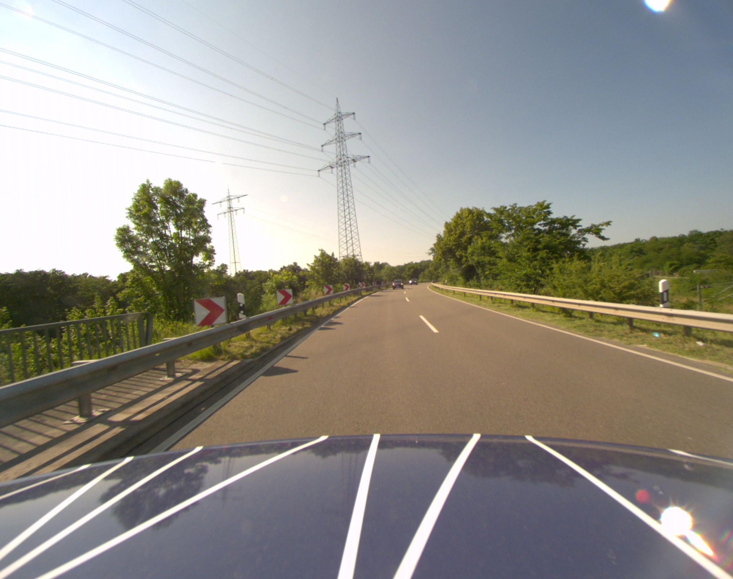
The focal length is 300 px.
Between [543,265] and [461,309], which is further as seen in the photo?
[543,265]

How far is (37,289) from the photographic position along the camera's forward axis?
70639 mm

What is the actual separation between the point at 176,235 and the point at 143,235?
52.1 inches

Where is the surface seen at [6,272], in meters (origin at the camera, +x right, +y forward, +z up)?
(-82.01, 71.12, 3.88)

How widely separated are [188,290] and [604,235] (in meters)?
25.4

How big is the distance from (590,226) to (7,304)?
346ft

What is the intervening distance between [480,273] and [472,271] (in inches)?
110

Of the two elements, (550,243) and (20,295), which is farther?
(20,295)

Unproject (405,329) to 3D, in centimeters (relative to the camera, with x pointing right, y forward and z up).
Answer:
(129, 934, -127)

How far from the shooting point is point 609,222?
19.0 meters

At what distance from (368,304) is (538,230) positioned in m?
13.4

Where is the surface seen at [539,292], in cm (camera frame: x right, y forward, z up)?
(1046, 1737, -17)

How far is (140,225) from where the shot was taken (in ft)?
45.7

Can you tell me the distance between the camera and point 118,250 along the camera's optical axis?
505 inches

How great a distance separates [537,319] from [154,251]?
15.7 m

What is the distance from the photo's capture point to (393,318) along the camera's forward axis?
1206 cm

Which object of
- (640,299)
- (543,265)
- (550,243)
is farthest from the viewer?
(550,243)

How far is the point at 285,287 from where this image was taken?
19.7 metres

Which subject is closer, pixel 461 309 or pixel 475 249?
pixel 461 309

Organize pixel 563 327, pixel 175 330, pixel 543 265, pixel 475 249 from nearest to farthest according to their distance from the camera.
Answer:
1. pixel 563 327
2. pixel 175 330
3. pixel 543 265
4. pixel 475 249

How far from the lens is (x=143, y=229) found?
13.9 meters

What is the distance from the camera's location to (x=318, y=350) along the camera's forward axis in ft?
23.9

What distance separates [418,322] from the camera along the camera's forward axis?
10684 mm
